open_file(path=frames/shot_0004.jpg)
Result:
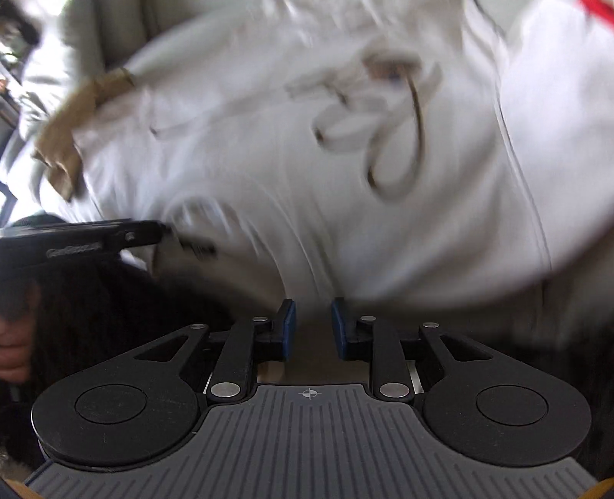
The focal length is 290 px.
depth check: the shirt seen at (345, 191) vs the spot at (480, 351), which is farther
shirt seen at (345, 191)
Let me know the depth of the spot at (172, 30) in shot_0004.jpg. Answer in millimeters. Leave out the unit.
596
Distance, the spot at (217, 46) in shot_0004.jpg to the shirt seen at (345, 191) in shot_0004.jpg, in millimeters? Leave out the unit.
379
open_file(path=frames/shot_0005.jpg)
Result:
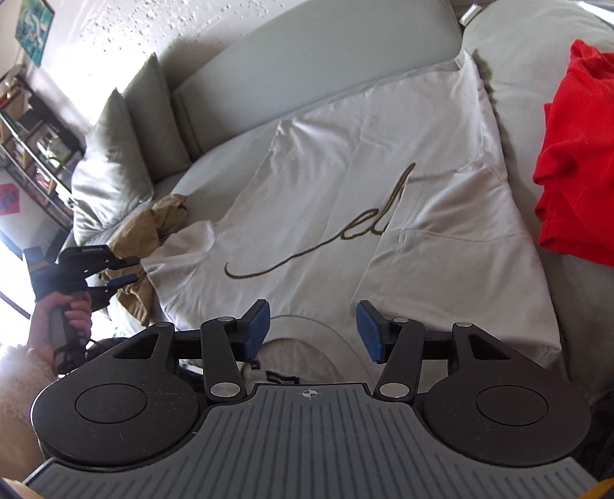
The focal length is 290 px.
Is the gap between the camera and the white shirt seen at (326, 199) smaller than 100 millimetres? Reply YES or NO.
NO.
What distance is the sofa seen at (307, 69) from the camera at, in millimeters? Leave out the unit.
582
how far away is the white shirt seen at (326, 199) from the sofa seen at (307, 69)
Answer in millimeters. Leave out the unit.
437
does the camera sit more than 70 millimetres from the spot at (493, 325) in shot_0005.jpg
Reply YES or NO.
YES.
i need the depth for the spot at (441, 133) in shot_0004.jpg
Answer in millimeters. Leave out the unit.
147
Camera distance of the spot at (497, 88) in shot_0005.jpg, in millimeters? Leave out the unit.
279
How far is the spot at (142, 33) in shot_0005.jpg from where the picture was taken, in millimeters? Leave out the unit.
686
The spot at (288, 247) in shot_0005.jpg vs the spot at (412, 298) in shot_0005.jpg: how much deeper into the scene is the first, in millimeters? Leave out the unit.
116
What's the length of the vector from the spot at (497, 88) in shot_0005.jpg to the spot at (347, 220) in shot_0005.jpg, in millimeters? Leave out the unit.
278
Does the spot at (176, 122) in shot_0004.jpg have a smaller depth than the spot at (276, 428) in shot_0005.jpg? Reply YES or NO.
NO.
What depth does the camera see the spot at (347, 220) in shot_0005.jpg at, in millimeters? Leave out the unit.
289
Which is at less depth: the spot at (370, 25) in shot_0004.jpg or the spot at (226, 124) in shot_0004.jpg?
spot at (226, 124) in shot_0004.jpg
